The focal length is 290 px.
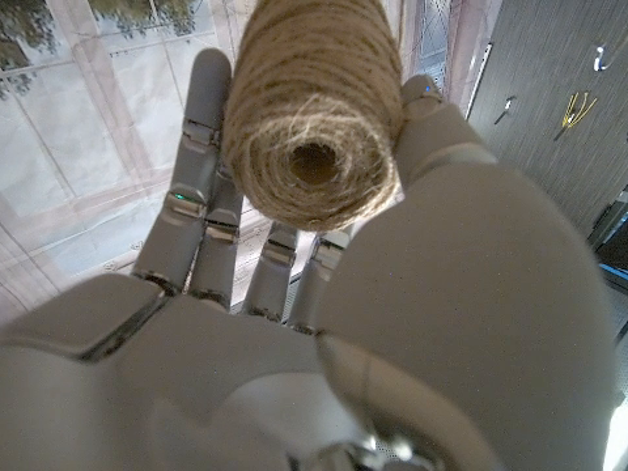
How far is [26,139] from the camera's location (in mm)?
350

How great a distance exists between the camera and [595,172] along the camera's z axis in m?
1.636

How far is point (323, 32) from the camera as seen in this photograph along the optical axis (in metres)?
0.087

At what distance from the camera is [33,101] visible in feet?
1.112

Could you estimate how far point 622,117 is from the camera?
150.7 centimetres

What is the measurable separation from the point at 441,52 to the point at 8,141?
0.858 metres

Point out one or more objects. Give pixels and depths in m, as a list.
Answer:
- spool (312, 111): 0.085 m

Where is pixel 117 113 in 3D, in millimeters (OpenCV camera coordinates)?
(-284, -163, 398)

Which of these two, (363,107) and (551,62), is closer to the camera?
(363,107)

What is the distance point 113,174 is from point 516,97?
204.4cm

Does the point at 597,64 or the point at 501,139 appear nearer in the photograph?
the point at 597,64

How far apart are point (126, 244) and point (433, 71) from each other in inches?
30.53

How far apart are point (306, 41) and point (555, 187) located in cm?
216.3

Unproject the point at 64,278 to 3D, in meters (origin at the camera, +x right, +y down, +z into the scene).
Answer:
(-0.427, 0.067, 0.455)

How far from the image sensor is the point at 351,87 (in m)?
0.084

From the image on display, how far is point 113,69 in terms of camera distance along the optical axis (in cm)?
37.4

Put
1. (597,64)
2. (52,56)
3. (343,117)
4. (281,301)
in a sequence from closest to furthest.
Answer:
(343,117) < (281,301) < (52,56) < (597,64)

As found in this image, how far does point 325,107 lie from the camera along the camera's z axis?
0.084 m
